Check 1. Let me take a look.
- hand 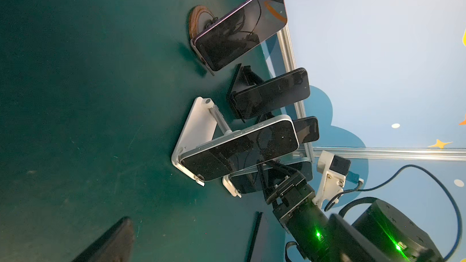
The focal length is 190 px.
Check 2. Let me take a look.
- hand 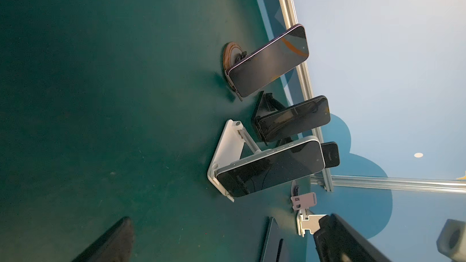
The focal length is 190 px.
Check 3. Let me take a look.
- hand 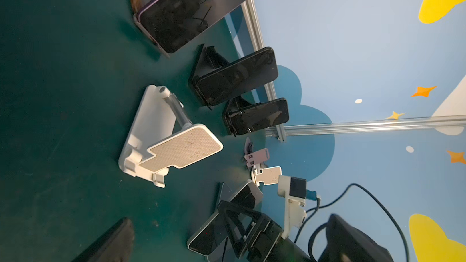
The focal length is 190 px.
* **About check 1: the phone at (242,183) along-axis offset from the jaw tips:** 200 millimeters
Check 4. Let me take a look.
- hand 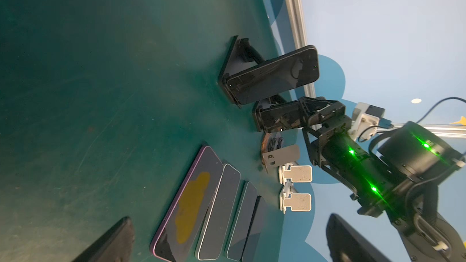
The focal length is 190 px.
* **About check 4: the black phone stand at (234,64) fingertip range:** 289 millimeters
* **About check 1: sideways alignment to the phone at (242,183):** Right: 21 millimeters
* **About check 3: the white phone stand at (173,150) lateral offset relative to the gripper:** Left: 63 millimeters
